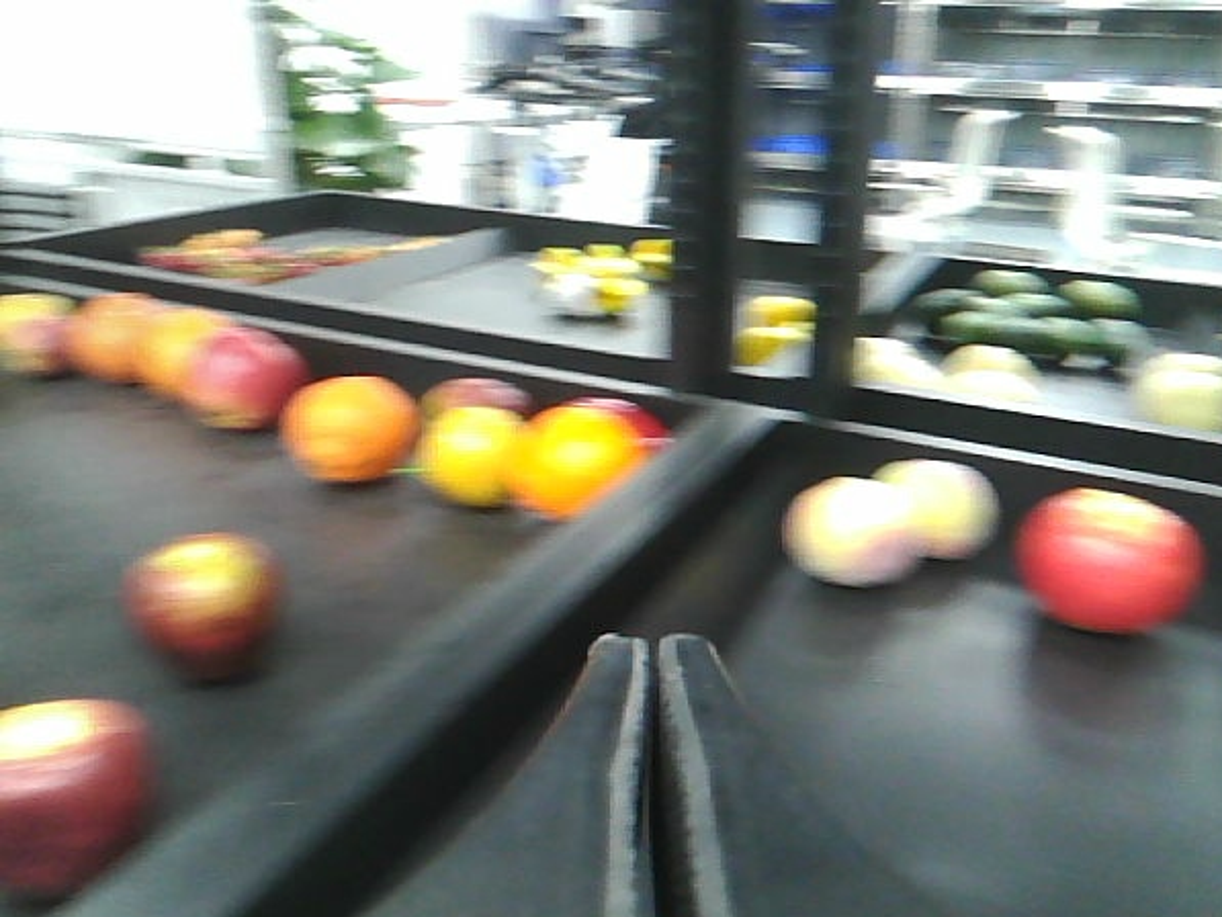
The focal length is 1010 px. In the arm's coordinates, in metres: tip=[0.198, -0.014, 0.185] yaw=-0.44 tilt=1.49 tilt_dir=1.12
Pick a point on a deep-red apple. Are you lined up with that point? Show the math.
Deep-red apple: at (74, 756)
Spot straight below the gripper: below the picture
Gap right in the picture ≈ -0.225 m
Gap up in the picture ≈ 0.243 m
Picture right, in the arm's axes = (cos(yaw), sin(yaw)) = (cos(-0.44), sin(-0.44)) = (0.905, -0.426)
Picture up, in the arm's axes = (-sin(yaw), cos(yaw)) = (0.426, 0.905)
Move = gap right × picture right + gap up × picture up = -0.225 × (0.905, -0.426) + 0.243 × (0.426, 0.905) = (-0.100, 0.316) m
Target = tip + move = (0.198, -0.014) + (-0.100, 0.316) = (0.098, 0.302) m
Length of the move = √((-0.100)² + 0.316²) = 0.331 m
Lined up (within 0.02 m)? 0.331 ≥ 0.02, so no
